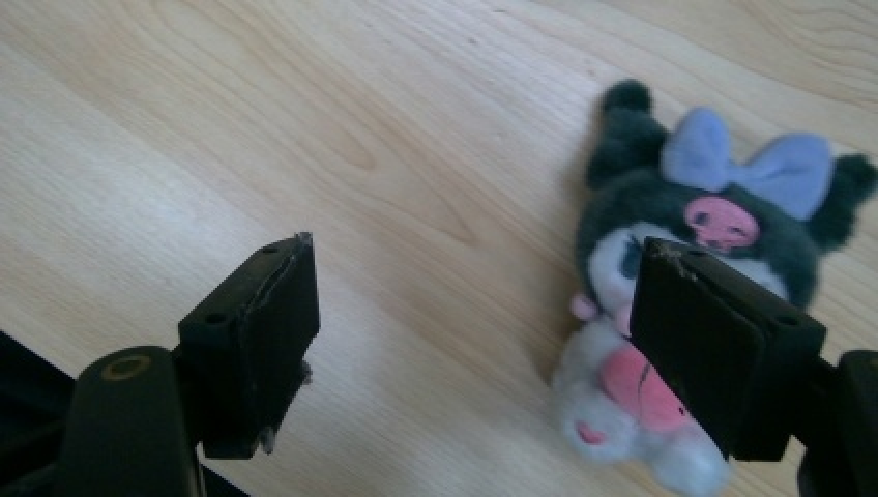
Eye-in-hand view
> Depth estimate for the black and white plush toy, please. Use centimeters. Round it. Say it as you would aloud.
Thirteen centimetres
